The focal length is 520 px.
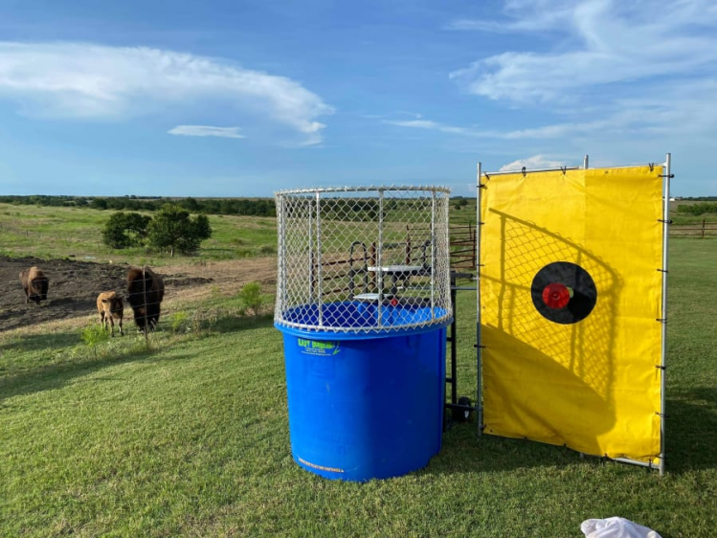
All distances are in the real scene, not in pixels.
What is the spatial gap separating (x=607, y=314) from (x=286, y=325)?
8.72 ft

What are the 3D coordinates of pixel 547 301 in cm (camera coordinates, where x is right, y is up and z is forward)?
(166, -28, 454)

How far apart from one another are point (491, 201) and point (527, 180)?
0.37 m

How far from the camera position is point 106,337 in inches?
347

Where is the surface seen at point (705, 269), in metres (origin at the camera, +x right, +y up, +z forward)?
(11.54, -0.02, 17.14)

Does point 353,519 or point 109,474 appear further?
point 109,474

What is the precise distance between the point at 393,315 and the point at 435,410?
957 mm

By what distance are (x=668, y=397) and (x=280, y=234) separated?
4.63 m

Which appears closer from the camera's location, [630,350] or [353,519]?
[353,519]

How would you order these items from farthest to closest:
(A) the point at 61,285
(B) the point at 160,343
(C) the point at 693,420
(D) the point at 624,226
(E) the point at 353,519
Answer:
1. (A) the point at 61,285
2. (B) the point at 160,343
3. (C) the point at 693,420
4. (D) the point at 624,226
5. (E) the point at 353,519

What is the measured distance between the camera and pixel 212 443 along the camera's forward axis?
4802 millimetres

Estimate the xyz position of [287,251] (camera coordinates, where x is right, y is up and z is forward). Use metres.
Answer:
(-0.62, 0.16, 4.53)

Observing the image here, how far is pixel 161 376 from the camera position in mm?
6960

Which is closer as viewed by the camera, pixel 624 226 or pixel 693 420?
pixel 624 226

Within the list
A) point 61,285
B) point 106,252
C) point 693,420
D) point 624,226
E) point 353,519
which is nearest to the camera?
point 353,519

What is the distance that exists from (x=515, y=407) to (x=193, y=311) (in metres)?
8.57

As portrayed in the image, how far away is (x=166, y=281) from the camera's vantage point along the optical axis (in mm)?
17366

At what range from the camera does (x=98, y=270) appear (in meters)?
19.0

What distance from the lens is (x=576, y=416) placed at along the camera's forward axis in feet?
14.7

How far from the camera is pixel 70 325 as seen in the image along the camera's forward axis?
11.2m

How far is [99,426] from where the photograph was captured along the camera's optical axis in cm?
528

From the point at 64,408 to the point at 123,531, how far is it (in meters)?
2.96

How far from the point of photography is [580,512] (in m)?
3.57
